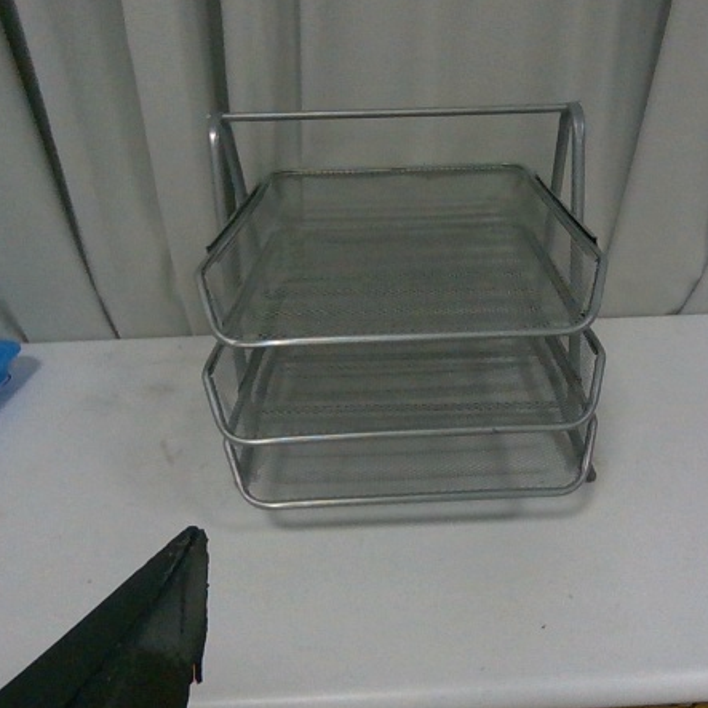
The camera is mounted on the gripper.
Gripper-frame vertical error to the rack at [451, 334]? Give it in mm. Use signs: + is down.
99

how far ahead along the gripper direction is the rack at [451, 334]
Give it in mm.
279

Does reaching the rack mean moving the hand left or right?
right

